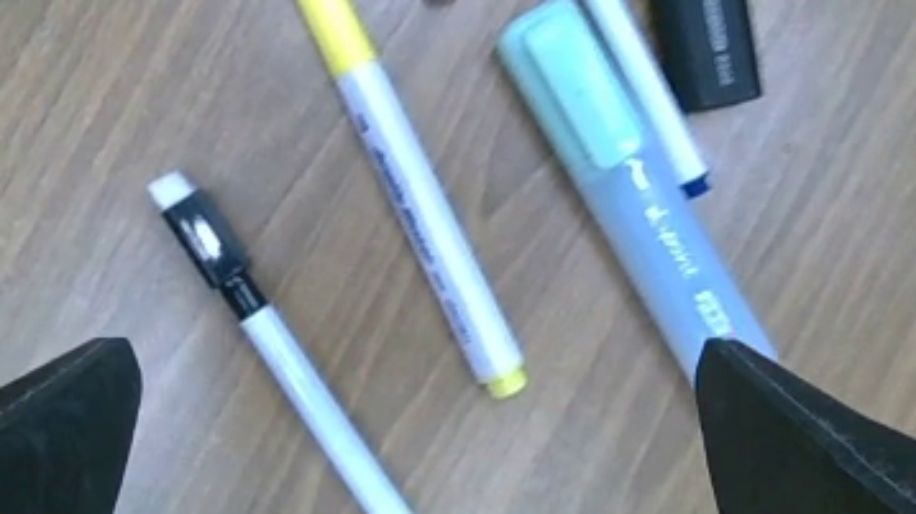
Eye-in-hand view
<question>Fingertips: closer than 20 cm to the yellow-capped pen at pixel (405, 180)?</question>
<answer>yes</answer>
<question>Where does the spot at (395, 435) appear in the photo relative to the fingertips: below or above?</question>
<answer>below</answer>
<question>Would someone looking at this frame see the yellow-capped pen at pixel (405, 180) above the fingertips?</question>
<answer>yes</answer>
